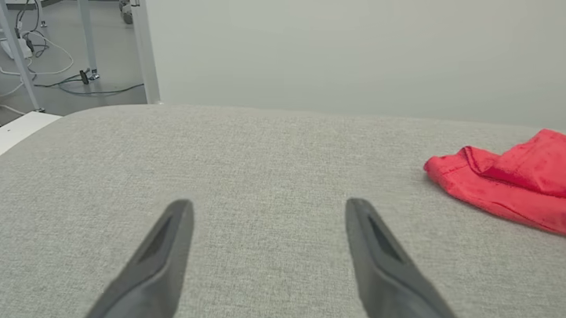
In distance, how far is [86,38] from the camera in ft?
4.870

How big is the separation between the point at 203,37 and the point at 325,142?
40.1cm

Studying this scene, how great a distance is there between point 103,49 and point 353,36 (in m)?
1.668

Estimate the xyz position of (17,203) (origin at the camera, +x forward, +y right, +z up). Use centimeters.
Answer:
(29.5, -21.9, -3.6)

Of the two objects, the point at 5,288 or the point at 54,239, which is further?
the point at 54,239

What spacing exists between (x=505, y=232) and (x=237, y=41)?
1.741 feet

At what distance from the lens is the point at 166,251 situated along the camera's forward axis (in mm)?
81

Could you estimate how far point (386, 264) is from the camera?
81mm

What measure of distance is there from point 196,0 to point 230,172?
43.5 cm

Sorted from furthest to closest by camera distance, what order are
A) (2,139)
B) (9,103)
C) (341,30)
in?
(9,103) > (2,139) > (341,30)

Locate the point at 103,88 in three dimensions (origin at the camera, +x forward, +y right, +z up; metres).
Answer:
(1.479, -0.707, 0.283)

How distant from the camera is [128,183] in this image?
314mm

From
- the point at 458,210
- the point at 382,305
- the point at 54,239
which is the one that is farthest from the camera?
the point at 458,210

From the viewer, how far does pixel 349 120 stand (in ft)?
1.462

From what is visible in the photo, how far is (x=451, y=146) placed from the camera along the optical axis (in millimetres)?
388

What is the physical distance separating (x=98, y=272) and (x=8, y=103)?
1418mm

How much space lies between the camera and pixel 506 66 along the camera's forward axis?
0.639m

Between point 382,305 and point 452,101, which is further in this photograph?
point 452,101

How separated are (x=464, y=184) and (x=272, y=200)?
0.154m

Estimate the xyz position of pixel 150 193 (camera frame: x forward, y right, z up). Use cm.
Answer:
(30.2, -10.8, -2.8)

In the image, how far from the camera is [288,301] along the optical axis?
21.9cm

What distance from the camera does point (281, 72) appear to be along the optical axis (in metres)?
0.694
